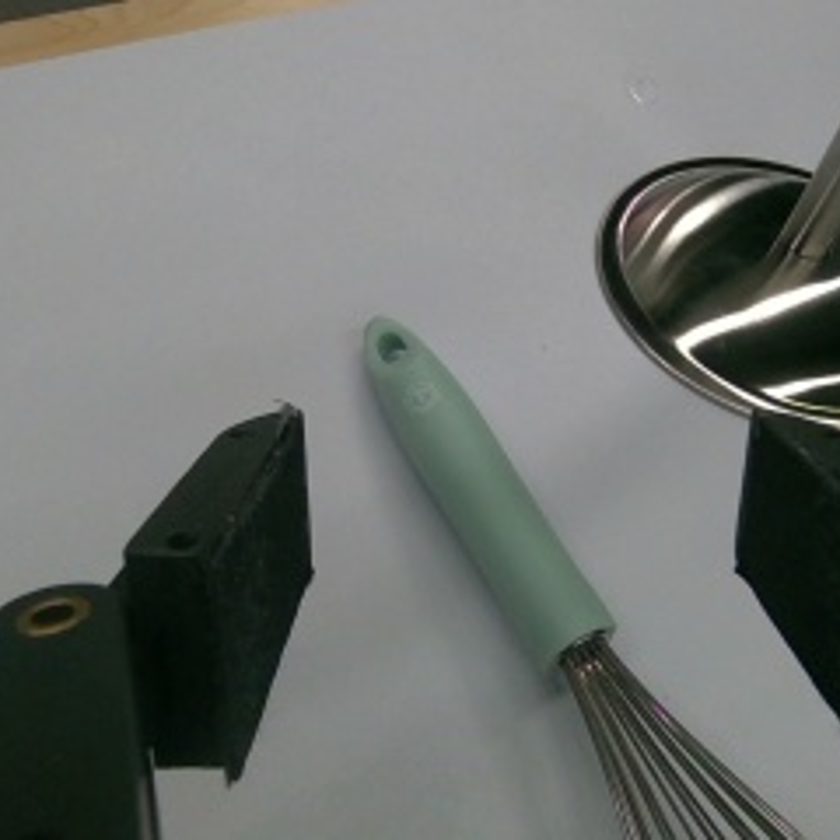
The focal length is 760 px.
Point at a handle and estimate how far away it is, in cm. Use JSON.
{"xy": [551, 603], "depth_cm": 18.6}
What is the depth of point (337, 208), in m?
0.301
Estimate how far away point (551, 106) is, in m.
0.353
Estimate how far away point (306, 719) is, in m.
0.191
